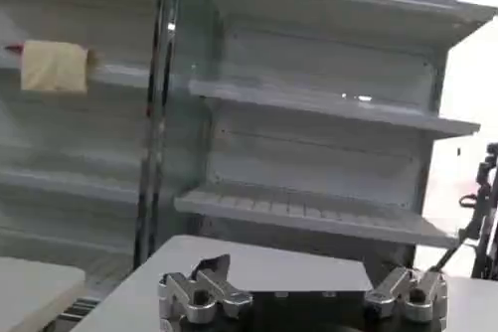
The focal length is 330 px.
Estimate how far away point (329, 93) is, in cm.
133.2
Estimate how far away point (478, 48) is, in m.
1.552
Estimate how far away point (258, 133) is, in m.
1.326
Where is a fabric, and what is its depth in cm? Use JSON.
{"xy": [54, 61], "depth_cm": 96.3}
